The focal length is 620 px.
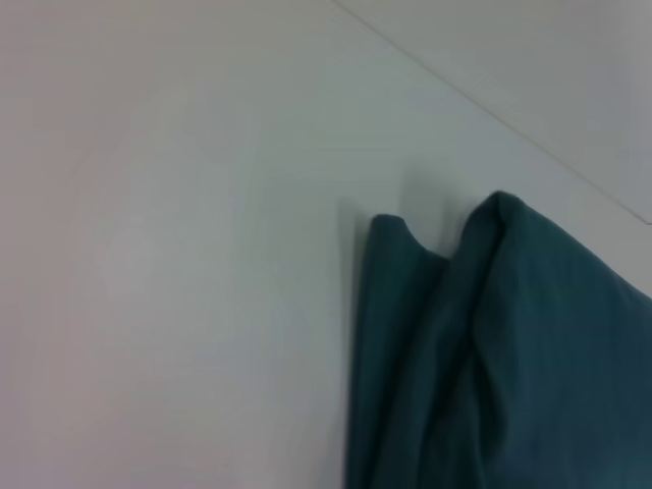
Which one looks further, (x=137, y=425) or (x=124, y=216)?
(x=124, y=216)

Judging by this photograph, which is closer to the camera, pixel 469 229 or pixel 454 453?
pixel 454 453

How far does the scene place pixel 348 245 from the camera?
0.249m

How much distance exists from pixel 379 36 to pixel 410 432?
210 millimetres

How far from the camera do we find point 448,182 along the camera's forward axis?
0.311 metres

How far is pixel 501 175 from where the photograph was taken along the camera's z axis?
34.2cm

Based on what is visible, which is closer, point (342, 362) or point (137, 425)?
point (137, 425)

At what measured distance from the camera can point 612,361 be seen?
0.952ft

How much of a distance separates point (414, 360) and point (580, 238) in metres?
0.176

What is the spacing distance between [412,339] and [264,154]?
0.093 meters

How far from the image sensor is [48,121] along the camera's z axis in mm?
193

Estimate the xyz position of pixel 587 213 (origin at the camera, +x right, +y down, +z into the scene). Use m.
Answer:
(0.163, -0.021, 0.380)

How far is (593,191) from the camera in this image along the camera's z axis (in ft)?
1.308

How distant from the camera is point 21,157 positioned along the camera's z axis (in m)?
0.183

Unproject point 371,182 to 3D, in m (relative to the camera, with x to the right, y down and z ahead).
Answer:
(0.023, -0.029, 0.275)

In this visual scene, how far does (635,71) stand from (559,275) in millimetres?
353

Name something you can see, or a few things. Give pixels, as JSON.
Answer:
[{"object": "shirt", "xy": [509, 357]}]

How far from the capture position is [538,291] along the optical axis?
27.7 centimetres
